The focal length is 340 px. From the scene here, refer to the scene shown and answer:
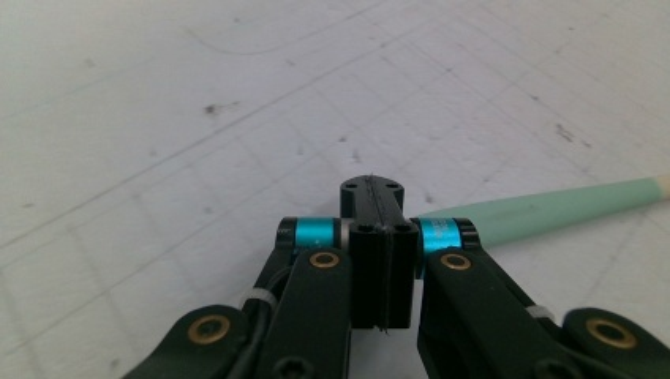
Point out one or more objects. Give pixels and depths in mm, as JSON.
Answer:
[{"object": "green handle", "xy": [553, 209], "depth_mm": 124}]

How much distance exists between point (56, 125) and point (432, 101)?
0.486ft

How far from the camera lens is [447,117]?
14.5 cm

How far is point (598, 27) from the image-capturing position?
7.53 inches

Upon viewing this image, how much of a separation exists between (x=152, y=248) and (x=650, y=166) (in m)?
0.194

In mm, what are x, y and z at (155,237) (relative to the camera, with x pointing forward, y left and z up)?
(108, 57, -15)

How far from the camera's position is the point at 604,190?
0.430ft

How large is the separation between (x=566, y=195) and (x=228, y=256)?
125mm

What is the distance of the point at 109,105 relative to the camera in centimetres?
13.3

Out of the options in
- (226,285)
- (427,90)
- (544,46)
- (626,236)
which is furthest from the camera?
(544,46)

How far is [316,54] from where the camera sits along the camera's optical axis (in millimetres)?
158

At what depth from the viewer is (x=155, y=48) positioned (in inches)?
5.96

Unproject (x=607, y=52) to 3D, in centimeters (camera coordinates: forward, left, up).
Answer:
(18.0, -14.4, 7.2)

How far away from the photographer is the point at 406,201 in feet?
0.403

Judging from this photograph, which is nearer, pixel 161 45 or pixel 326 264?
pixel 326 264

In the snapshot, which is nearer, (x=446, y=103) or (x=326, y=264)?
(x=326, y=264)

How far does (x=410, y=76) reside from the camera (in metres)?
0.157

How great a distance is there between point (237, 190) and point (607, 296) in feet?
0.420
